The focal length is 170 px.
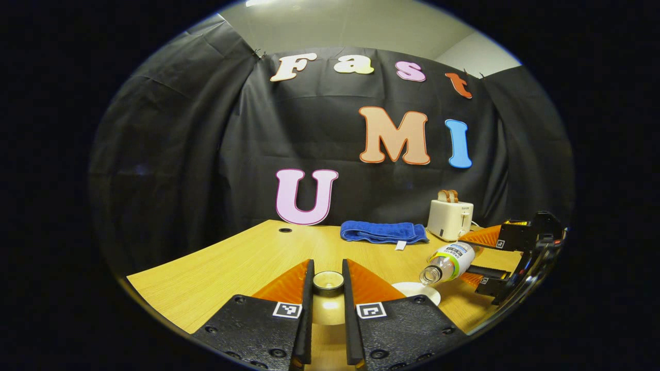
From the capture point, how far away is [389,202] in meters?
0.755

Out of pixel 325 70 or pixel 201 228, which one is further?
pixel 325 70

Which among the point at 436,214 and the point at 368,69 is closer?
the point at 436,214

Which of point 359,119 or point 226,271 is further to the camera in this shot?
point 359,119

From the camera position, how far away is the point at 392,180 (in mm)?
736

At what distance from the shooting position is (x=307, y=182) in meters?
0.815

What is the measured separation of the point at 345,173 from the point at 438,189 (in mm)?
489

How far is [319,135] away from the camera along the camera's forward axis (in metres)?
0.778

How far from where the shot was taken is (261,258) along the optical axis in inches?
14.04

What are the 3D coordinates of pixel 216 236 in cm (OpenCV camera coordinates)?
(-59.4, 28.4, 68.6)

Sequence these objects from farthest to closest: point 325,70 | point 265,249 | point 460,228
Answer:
1. point 325,70
2. point 460,228
3. point 265,249

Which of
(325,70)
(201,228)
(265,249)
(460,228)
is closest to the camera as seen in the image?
(265,249)

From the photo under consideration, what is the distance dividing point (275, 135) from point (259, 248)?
2.148ft

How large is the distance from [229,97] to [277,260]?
96.2cm

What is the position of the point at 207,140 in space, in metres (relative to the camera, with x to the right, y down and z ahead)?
(-0.598, -0.263, 0.608)

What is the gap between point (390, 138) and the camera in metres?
0.699

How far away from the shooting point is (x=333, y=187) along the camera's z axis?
0.787 meters

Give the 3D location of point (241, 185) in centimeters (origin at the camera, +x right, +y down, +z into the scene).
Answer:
(-45.2, -1.9, 75.4)

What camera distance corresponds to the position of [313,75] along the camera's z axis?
29.60 inches

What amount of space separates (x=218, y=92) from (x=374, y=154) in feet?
3.018

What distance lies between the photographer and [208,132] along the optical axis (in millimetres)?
607

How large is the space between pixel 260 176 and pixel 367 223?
586 mm

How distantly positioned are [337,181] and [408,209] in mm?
385
